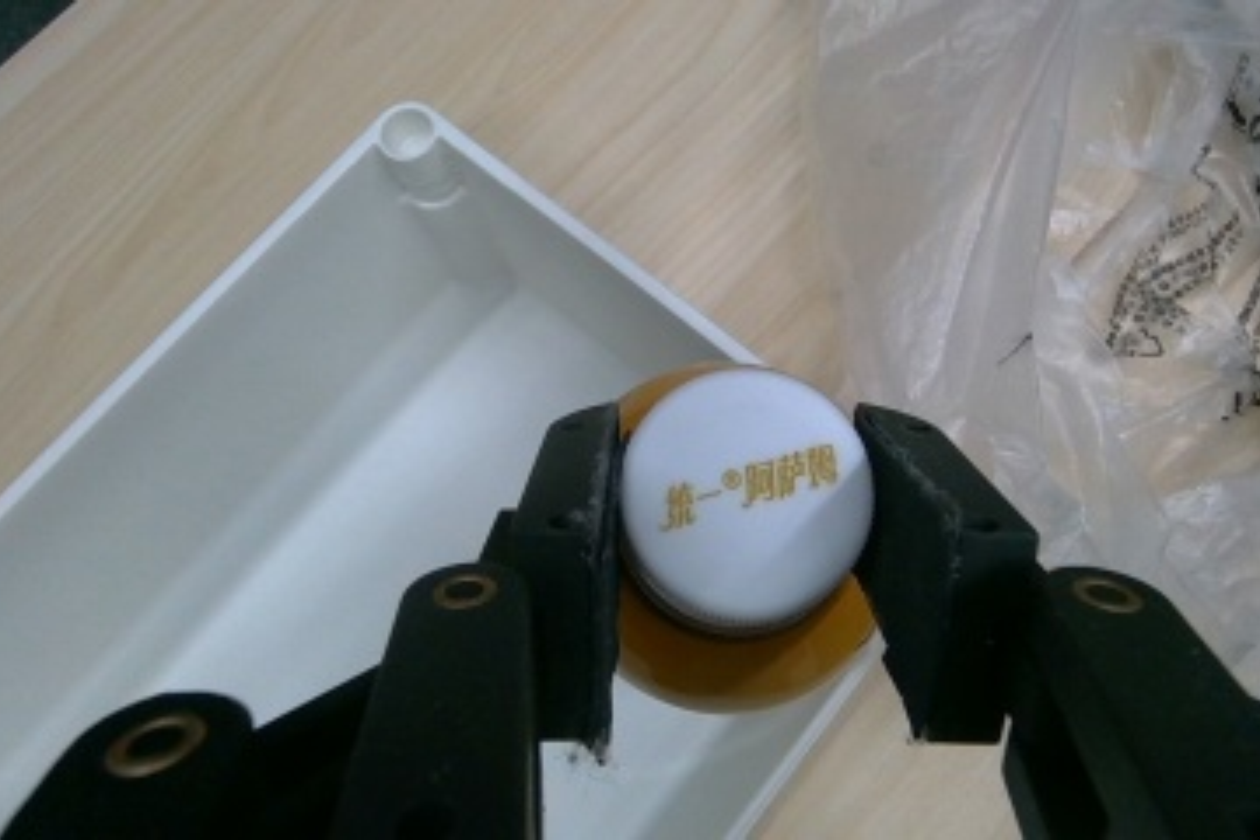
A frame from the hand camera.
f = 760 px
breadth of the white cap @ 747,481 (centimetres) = 3.0
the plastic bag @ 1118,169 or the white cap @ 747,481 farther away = plastic bag
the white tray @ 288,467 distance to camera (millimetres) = 274
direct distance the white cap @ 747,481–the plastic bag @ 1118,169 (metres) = 0.274
